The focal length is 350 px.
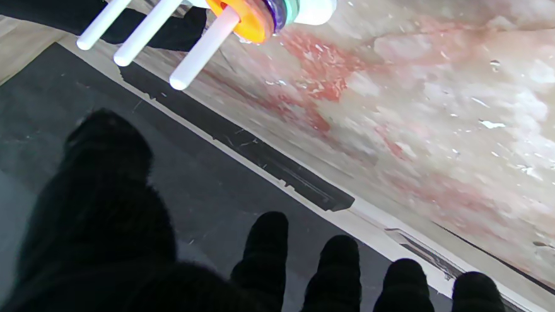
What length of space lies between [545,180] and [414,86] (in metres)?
0.111

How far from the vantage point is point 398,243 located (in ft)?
1.818

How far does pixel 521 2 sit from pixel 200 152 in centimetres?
61.5

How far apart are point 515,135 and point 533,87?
49 millimetres

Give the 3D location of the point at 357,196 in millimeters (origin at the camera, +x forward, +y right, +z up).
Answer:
(516, 122, -61)

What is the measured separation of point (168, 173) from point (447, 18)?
0.601 meters

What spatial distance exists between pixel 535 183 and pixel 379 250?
0.357 meters

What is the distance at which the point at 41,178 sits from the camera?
2.231 feet

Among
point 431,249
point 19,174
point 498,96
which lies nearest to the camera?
point 498,96

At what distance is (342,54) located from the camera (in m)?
0.239

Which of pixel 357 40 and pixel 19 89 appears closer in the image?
pixel 357 40

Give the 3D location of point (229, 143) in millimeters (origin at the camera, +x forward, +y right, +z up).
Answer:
(657, -89, 24)

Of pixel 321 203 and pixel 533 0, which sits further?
pixel 321 203

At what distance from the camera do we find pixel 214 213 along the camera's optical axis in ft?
2.070

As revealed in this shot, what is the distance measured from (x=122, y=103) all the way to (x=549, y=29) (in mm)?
754

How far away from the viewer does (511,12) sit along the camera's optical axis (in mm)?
134

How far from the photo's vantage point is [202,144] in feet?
2.293

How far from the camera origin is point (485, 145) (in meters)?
0.228

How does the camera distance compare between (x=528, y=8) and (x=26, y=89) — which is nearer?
(x=528, y=8)

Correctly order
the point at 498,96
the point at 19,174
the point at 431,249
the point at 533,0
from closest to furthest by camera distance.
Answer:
the point at 533,0 < the point at 498,96 < the point at 431,249 < the point at 19,174

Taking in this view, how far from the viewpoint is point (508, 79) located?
0.550ft

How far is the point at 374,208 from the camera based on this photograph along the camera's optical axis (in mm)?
522

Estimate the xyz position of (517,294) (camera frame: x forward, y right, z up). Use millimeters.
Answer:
(443, 330, -191)
